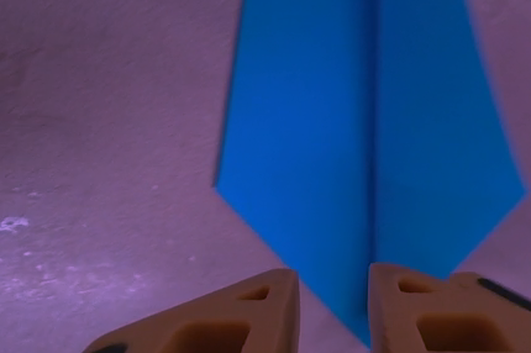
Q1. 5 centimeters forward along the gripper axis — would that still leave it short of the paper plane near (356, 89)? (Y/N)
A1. Y.

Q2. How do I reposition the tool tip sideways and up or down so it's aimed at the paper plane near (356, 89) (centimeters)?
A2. It needs 0.9 centimeters right and 0.4 centimeters up.

